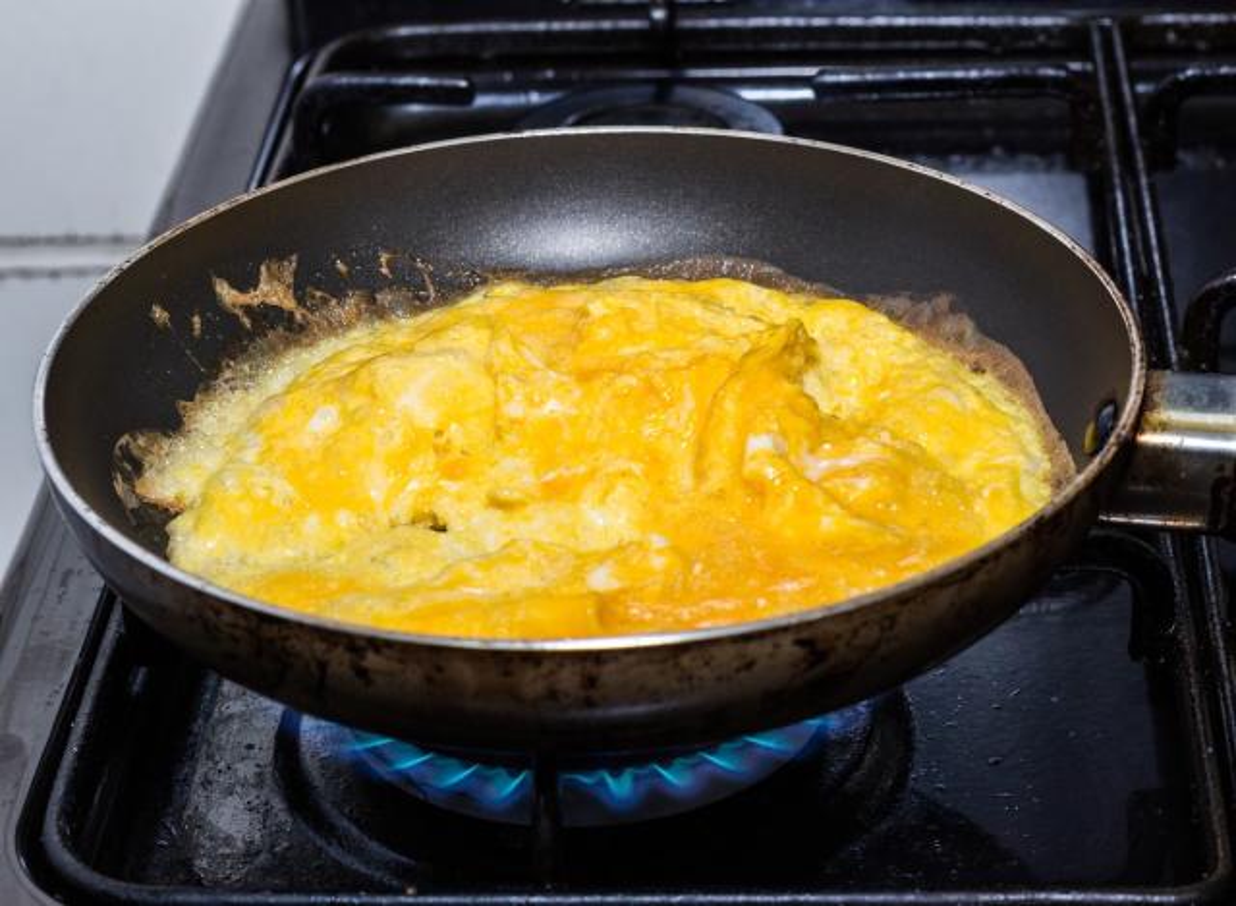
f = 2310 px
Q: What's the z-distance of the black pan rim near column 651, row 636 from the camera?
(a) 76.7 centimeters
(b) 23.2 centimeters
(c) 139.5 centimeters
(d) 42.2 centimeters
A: (d)
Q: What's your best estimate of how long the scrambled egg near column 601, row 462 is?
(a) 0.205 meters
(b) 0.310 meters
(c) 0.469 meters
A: (a)
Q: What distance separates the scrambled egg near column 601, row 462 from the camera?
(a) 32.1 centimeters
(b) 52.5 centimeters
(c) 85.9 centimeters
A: (b)
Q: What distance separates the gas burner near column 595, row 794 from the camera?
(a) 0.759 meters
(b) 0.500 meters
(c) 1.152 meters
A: (b)
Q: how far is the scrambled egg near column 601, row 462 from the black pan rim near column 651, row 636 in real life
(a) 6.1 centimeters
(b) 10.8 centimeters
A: (b)
